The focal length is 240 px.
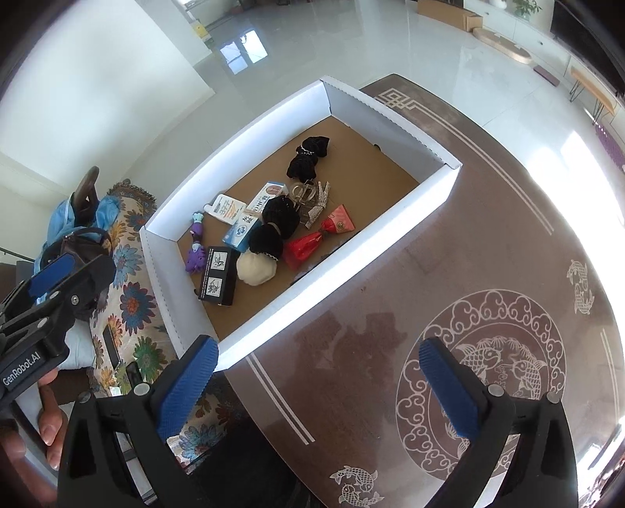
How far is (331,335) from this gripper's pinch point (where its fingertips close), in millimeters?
242

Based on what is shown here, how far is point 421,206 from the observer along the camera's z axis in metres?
0.297

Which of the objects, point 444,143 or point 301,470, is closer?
point 301,470

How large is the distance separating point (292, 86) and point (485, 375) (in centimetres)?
171.1

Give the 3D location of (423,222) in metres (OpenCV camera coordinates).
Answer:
(0.173, -0.074, 0.361)

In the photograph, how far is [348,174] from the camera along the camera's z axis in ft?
1.337

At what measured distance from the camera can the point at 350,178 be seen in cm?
40.4

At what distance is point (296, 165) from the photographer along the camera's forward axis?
15.67 inches

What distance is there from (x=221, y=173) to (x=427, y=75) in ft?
4.824

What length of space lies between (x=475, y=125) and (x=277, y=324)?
0.558 meters

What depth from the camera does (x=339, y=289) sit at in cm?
37.3

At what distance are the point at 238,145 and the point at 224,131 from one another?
1.194m

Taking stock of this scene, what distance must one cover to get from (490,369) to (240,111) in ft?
5.802

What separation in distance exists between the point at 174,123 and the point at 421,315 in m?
2.184

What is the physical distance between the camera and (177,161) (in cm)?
134.9

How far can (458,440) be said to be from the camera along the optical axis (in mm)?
264

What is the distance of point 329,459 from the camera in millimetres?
311

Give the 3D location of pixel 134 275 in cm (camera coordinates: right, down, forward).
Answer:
(-62.5, 2.5, 65.3)

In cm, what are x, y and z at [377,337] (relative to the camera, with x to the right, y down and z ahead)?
(9.0, 10.3, 34.3)

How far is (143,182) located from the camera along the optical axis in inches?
56.78

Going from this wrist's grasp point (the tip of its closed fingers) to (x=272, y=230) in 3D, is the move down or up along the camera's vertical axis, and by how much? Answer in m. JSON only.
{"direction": "up", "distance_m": 0.095}

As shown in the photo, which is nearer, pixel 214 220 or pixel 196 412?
pixel 214 220

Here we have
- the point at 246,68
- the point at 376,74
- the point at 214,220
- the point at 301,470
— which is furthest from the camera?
the point at 246,68

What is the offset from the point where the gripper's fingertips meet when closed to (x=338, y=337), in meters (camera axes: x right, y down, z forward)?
(0.032, 0.069, 0.228)

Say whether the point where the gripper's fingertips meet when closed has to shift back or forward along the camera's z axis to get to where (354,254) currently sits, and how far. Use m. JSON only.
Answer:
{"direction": "forward", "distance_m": 0.153}

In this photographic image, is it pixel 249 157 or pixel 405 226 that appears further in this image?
pixel 249 157

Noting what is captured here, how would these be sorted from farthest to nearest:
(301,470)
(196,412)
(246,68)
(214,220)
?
1. (246,68)
2. (196,412)
3. (214,220)
4. (301,470)
